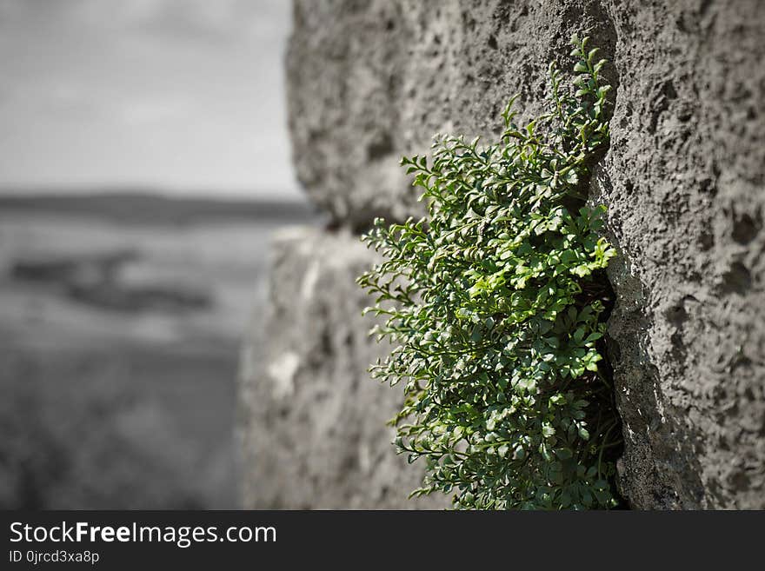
From the camera, how far is the gray stone @ (321, 389)? -> 20.4 inches
Depth to the green plant @ (504, 310), please. -> 13.2 inches
